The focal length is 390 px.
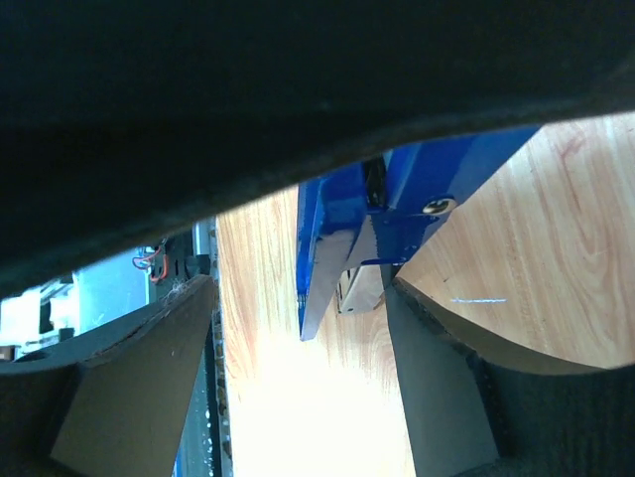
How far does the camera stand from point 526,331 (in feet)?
0.473

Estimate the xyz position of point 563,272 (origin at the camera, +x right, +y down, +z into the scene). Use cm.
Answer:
(8.8, 1.3, 13.6)

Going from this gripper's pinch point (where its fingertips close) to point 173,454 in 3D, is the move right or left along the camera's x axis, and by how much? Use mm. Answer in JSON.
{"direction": "left", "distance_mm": 33}

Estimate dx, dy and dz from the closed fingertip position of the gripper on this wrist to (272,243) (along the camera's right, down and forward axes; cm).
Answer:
(-2.3, -1.4, 11.8)

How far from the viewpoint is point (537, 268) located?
0.142 m

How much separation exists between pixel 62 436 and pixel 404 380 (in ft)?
0.296

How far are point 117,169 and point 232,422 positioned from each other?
30.2cm

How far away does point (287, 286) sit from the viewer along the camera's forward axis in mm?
251

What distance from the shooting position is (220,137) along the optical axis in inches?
1.25

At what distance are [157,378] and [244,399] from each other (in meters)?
0.203

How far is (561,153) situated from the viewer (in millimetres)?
139

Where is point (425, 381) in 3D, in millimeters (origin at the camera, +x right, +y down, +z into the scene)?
(28, 36, 96)

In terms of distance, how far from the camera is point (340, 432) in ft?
0.689

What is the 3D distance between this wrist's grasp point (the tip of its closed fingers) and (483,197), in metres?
0.085

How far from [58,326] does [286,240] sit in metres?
0.740

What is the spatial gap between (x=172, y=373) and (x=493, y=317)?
121 mm

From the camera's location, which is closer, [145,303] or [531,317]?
[531,317]

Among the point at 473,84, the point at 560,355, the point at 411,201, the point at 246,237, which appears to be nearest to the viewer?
the point at 473,84

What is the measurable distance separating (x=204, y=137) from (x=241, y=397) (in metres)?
0.287

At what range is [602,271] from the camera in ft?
0.418

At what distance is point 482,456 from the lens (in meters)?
0.069

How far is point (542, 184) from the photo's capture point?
0.143 metres

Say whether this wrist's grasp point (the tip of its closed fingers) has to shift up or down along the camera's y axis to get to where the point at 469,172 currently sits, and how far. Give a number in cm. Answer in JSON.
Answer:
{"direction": "up", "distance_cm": 3.0}

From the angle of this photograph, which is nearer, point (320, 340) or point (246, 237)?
point (320, 340)

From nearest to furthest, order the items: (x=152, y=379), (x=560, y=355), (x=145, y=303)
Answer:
(x=152, y=379), (x=560, y=355), (x=145, y=303)

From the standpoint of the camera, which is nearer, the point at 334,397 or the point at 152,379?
the point at 152,379

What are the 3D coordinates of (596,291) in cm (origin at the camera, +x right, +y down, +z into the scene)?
(9.5, 1.9, 12.9)
